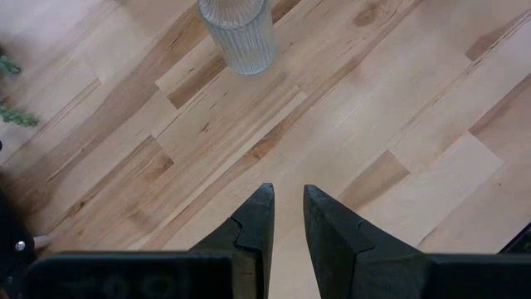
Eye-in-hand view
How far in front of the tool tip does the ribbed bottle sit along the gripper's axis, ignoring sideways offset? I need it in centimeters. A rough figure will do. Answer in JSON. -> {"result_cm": 14}
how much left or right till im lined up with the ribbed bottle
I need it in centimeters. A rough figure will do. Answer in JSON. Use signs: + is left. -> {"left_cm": 4}
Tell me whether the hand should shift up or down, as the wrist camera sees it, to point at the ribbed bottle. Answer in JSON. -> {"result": "up"}
